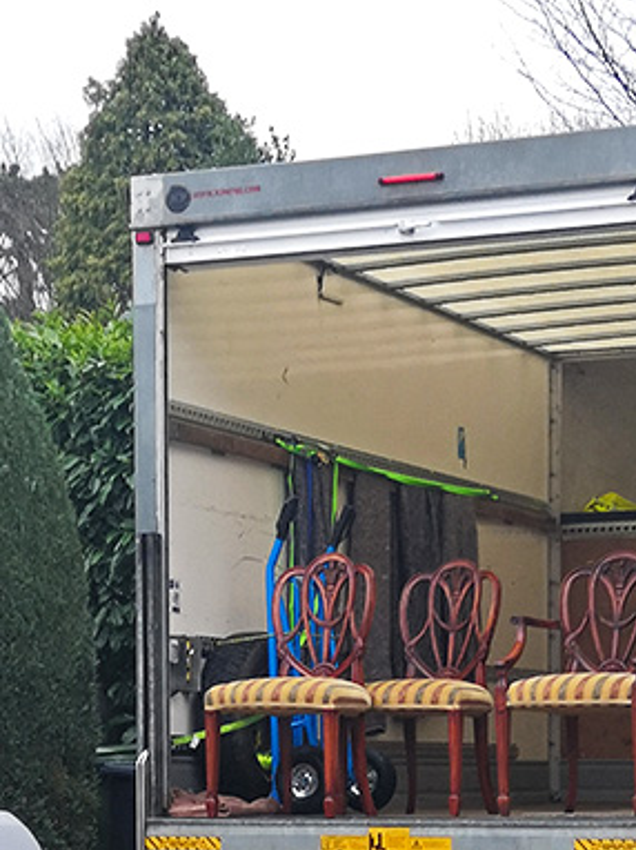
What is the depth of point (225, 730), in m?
8.441
